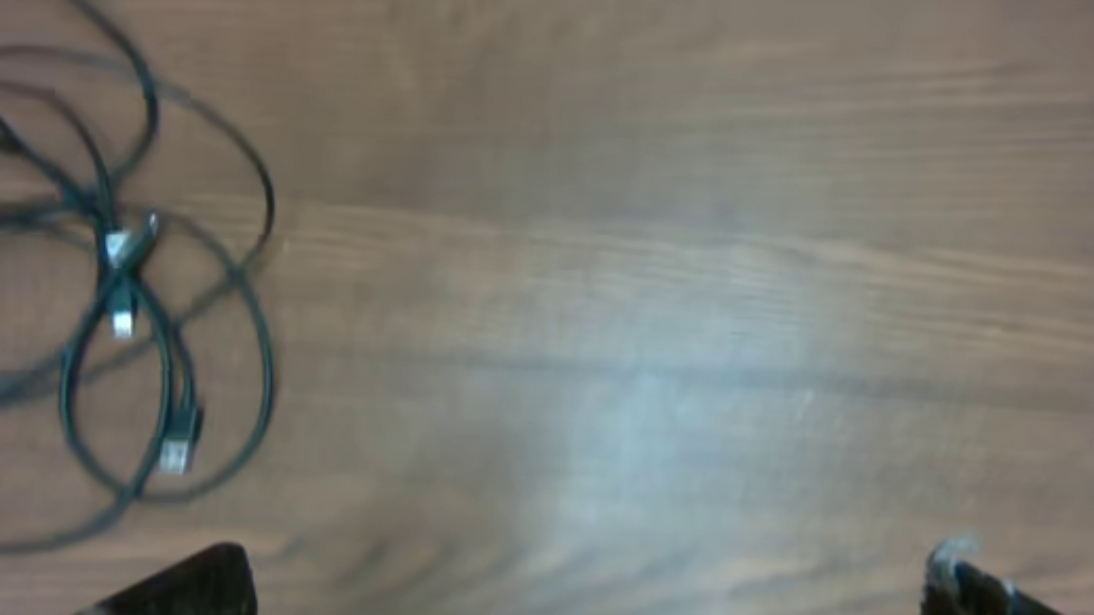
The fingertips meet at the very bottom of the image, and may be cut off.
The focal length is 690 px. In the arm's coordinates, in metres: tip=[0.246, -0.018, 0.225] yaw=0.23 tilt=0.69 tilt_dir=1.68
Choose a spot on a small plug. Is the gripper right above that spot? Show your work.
Small plug: pixel (184, 425)
Spot straight below the gripper: (546, 531)
Error right in the image ≈ -0.169 m
Error up in the image ≈ 0.047 m
Image right, in the arm's axes = (cos(yaw), sin(yaw)) = (cos(0.23), sin(0.23)) = (0.974, 0.228)
Image up, in the arm's axes = (-sin(yaw), cos(yaw)) = (-0.228, 0.974)
Move = error right × image right + error up × image up = -0.169 × (0.974, 0.228) + 0.047 × (-0.228, 0.974) = (-0.175, 0.007) m
Goal = tip + move = (0.246, -0.018) + (-0.175, 0.007) = (0.071, -0.011) m
Length of the move = √((-0.175)² + 0.007²) = 0.175 m
Lined up (within 0.02 m)? 0.175 ≥ 0.02, so no
